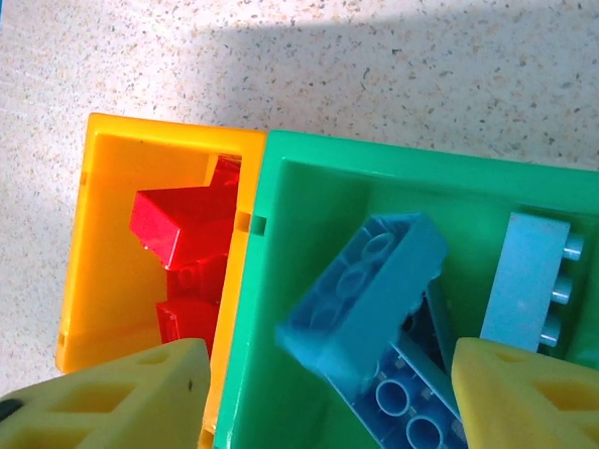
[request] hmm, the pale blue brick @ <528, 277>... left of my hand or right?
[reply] right
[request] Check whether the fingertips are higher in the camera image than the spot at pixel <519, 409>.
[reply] yes
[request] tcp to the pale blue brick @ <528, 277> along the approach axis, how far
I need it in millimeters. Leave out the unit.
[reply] 45
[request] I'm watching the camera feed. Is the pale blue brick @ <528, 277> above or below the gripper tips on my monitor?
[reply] above
